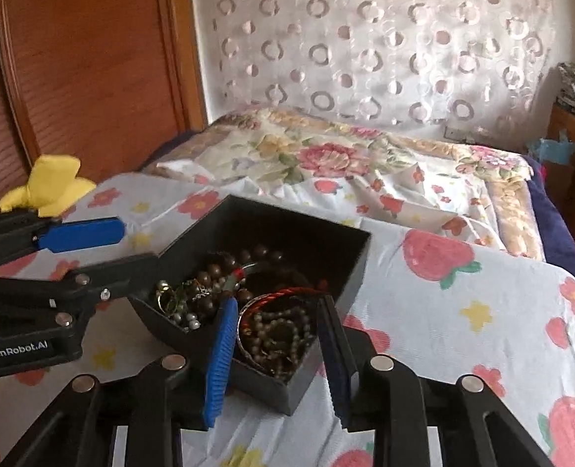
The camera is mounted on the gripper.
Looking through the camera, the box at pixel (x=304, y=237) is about 23.9 cm away.
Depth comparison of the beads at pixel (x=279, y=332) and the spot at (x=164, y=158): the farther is the spot at (x=164, y=158).
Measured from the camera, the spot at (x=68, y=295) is 10.0 cm away.
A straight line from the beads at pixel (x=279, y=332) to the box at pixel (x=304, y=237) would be 7.8 cm long.
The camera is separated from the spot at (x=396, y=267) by 26.3 cm.
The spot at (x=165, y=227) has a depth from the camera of 32.7 cm.
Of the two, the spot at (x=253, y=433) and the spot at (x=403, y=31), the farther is the spot at (x=403, y=31).
